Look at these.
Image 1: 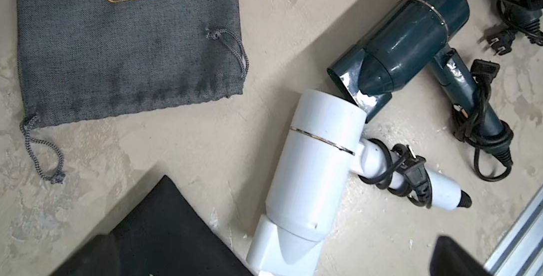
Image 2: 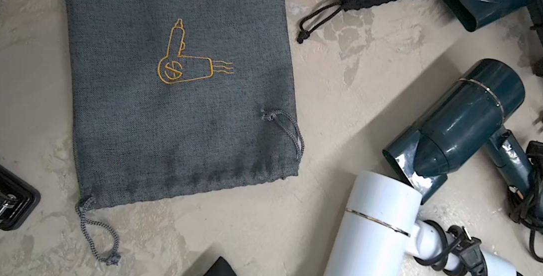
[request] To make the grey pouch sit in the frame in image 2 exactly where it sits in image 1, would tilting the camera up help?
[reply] No.
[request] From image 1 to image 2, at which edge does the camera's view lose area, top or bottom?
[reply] Bottom.
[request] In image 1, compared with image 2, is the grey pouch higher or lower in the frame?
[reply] Higher.
